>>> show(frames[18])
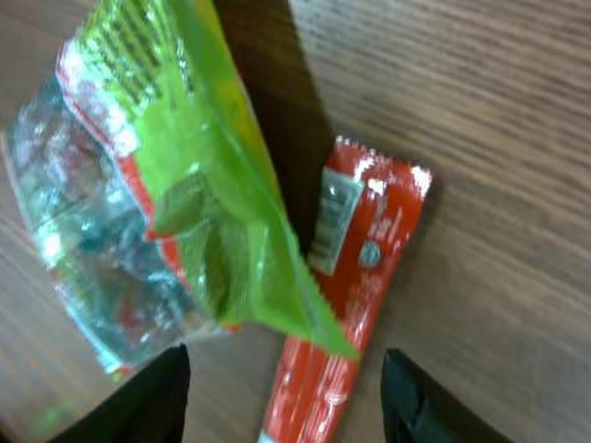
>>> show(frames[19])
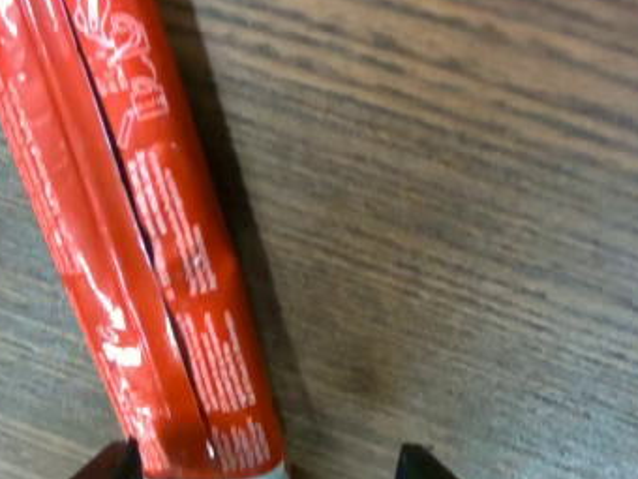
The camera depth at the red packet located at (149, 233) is 3 inches.
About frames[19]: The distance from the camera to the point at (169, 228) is 3 inches.
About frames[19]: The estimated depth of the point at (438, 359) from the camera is 4 inches.
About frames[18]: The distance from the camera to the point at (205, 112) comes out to 5 inches.
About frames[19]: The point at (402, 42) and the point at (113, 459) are 3 inches apart.
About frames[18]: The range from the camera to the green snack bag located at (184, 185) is 5 inches.
